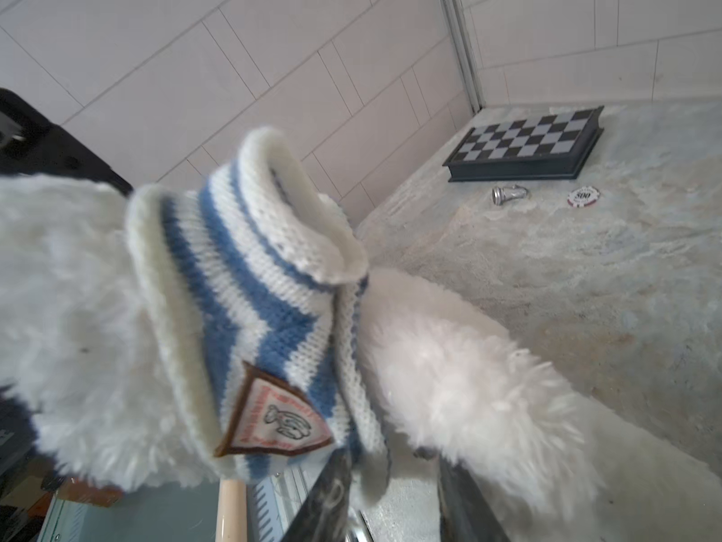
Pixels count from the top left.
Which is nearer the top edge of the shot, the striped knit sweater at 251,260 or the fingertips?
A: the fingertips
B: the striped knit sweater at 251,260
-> B
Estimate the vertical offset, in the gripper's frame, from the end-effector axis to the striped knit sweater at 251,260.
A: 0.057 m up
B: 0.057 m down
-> A
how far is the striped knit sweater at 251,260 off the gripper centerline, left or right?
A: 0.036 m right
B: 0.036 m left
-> B
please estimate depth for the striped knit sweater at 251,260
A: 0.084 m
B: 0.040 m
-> A
